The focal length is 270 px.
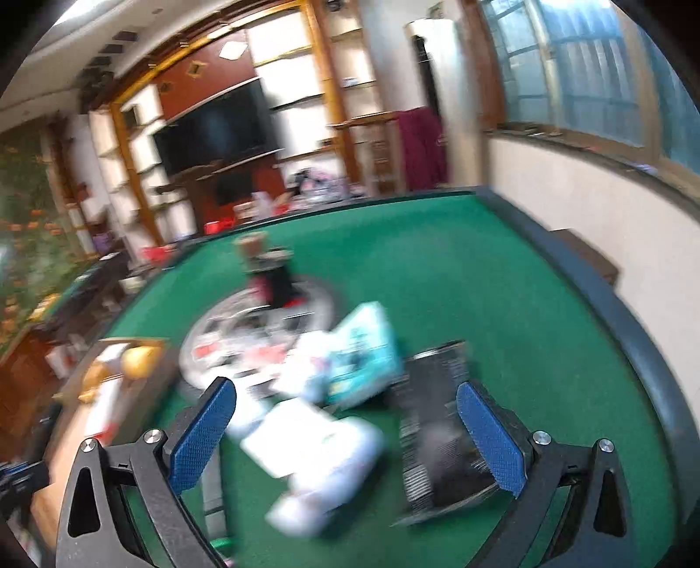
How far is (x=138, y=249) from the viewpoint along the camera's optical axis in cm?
247.0

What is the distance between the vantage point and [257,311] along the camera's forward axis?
0.339 m

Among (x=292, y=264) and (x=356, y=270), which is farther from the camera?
(x=292, y=264)

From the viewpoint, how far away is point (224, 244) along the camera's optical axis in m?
0.625

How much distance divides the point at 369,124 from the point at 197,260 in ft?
3.190

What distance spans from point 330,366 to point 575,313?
0.262m

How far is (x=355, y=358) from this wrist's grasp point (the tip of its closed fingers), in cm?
7.5

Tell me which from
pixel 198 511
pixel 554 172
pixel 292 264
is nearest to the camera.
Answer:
pixel 198 511

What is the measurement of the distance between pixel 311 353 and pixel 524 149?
166.6 centimetres

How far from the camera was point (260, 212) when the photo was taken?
1885 mm

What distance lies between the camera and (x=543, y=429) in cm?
14.0

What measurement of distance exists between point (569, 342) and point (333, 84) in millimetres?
2189

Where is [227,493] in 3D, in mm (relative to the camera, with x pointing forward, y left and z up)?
(151, 90, -145)

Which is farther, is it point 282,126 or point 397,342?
point 282,126

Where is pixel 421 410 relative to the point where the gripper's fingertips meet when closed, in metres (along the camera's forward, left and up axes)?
(0.019, -0.044, -0.029)

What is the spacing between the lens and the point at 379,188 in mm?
1211

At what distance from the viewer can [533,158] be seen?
3.473 feet

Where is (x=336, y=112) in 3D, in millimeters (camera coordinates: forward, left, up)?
(1691, 73, 1456)

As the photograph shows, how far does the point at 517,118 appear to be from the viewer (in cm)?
125.4

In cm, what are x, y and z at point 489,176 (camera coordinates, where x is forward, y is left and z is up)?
(164.7, -107.8, 94.0)

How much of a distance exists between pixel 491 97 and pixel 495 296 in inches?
74.62

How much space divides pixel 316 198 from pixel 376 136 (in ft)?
2.642

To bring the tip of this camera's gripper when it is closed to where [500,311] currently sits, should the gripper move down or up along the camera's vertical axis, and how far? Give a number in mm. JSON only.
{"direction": "up", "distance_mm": 27}

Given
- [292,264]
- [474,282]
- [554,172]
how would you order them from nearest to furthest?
[474,282]
[292,264]
[554,172]

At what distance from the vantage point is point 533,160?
1.060 metres

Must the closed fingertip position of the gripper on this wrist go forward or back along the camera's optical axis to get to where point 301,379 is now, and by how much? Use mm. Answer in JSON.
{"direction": "forward", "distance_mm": 65}

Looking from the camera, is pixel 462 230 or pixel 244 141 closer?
pixel 462 230
